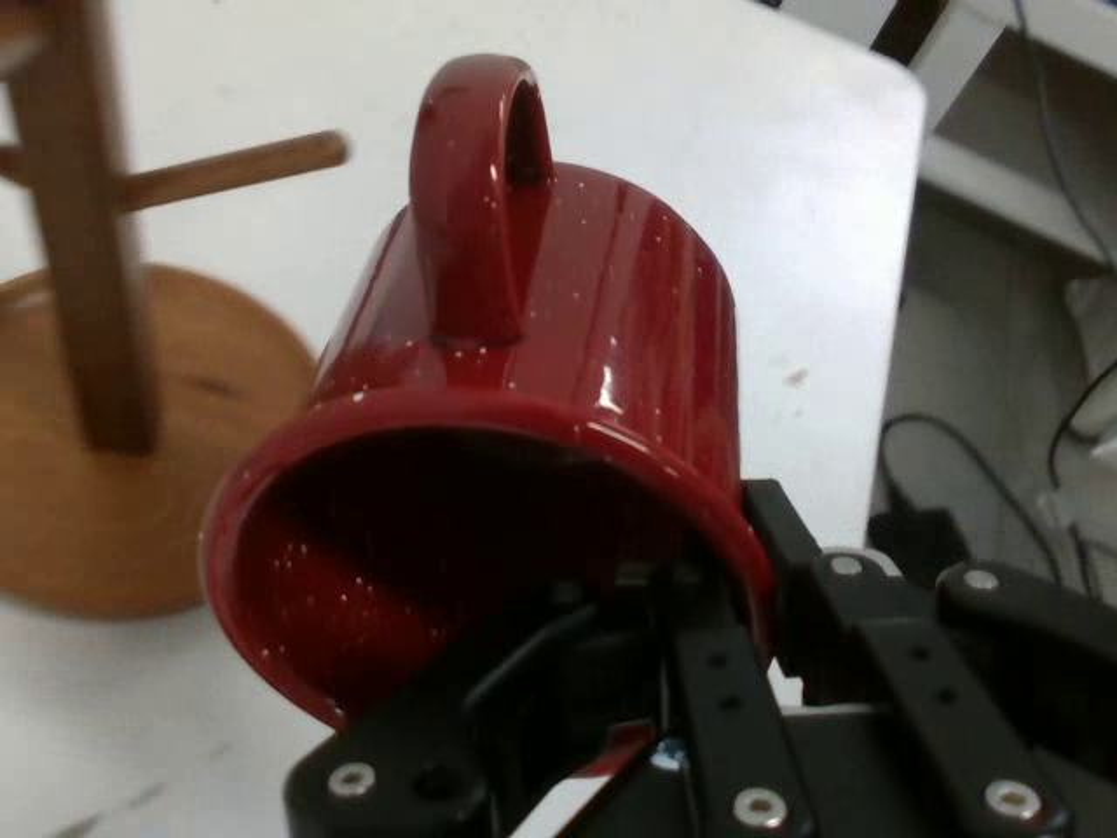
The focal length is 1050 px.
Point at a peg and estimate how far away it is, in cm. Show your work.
Pixel: (227, 171)
Opposite edges: (118, 196), (348, 145)
Size in the image = sqrt((348 - 118)^2 + (196 - 145)^2) = 236 px
True size: about 6.2 cm
Depth = focal length * true size / size in the image = 1050 * 6.2 / 236 = 27.6 cm
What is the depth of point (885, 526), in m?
1.127
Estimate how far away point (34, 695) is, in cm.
34.4
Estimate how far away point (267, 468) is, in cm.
15.1
